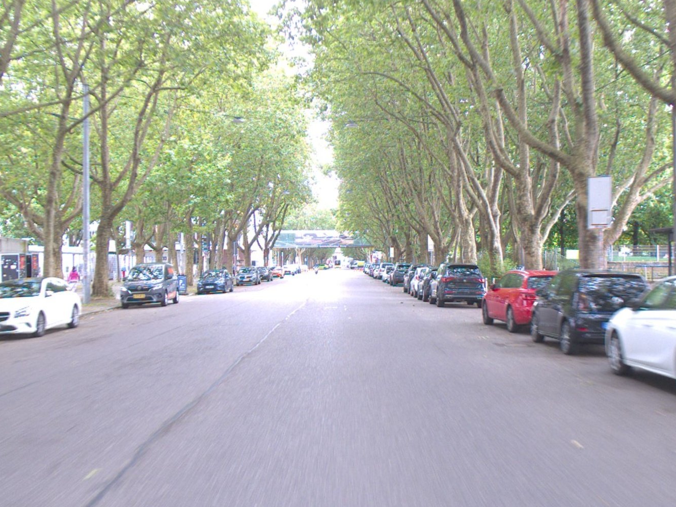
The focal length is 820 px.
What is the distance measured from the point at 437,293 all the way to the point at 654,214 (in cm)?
4557

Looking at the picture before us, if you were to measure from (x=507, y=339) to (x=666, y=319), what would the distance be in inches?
282

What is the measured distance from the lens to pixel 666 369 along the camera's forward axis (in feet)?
33.4

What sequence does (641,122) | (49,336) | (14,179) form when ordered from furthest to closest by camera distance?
(641,122) > (14,179) > (49,336)

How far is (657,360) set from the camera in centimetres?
1046

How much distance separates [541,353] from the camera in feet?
47.2

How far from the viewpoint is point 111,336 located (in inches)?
775

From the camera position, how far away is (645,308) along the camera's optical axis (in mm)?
11061

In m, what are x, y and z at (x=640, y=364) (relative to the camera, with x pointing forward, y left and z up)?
(11.18, -4.16, -1.45)

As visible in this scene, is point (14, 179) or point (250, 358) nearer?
point (250, 358)

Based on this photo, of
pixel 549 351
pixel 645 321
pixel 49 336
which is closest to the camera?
pixel 645 321

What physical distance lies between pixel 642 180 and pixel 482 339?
102 feet

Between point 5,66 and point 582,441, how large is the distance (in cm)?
2317

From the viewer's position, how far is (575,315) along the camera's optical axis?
1444 cm

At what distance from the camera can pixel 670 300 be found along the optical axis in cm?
1044

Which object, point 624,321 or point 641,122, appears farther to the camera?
point 641,122

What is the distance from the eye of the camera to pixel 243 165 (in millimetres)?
61915

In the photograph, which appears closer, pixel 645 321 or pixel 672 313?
pixel 672 313

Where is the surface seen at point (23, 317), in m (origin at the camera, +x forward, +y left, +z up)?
(20.02, 7.56, -1.47)

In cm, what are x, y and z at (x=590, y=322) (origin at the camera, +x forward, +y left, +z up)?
(1419, -440, -114)

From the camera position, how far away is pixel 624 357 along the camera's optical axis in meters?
11.8

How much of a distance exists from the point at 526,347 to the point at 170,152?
123ft

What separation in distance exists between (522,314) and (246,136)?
131 ft
